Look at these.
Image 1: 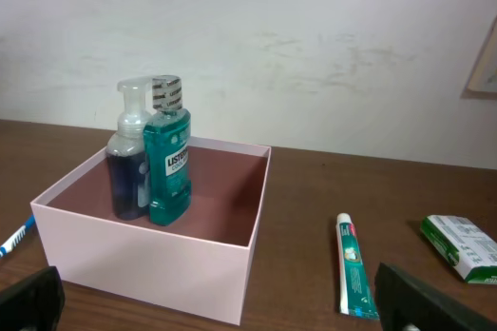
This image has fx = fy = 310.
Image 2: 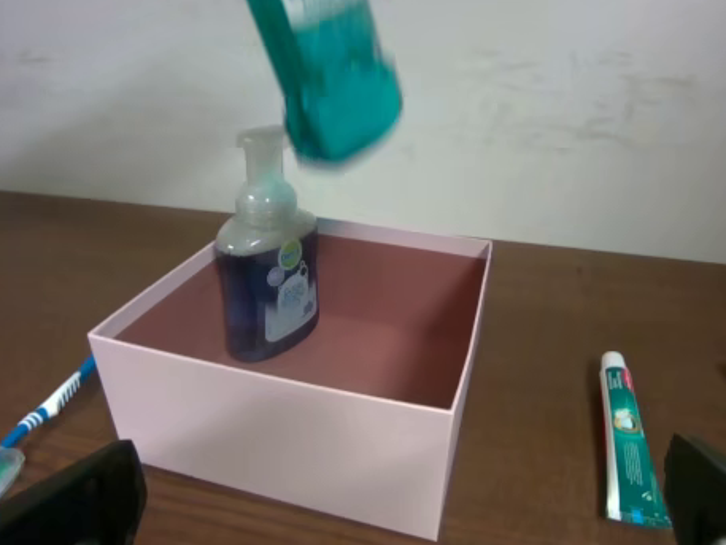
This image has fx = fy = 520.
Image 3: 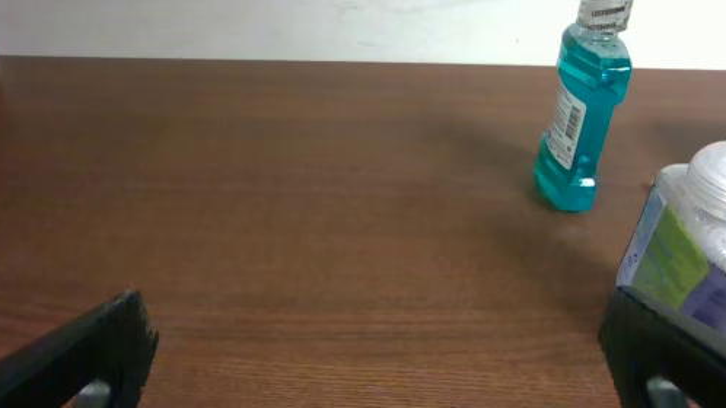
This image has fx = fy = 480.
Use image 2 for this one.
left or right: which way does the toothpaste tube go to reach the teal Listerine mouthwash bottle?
Left.
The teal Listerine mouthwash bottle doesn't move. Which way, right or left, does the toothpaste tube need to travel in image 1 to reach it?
Left.
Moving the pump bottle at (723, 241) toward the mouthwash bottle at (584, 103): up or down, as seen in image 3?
Up.
